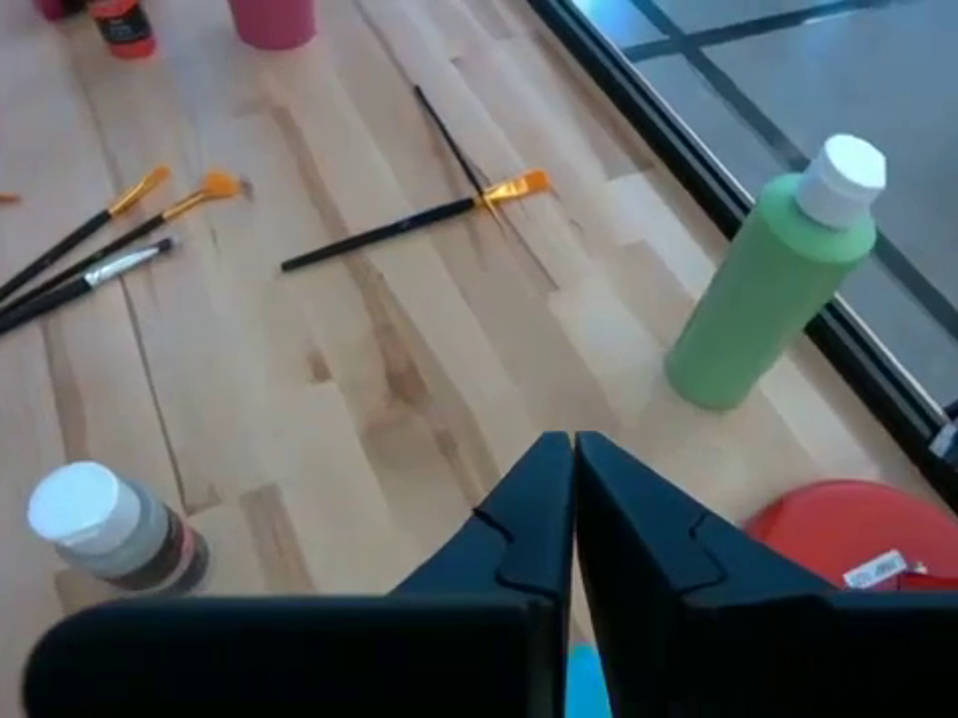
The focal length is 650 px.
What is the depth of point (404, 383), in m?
0.356
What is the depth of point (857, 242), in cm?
25.6
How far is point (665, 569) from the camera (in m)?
0.065
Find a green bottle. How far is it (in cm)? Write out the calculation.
Pixel: (809, 232)
Edge pixels: (736, 236), (820, 307)
Apparent size = sqrt((820 - 736)^2 + (307 - 236)^2) = 110 px
True size ≈ 4.7 cm
Depth = focal length * true size / apparent size = 650 * 4.7 / 110 = 27.8 cm
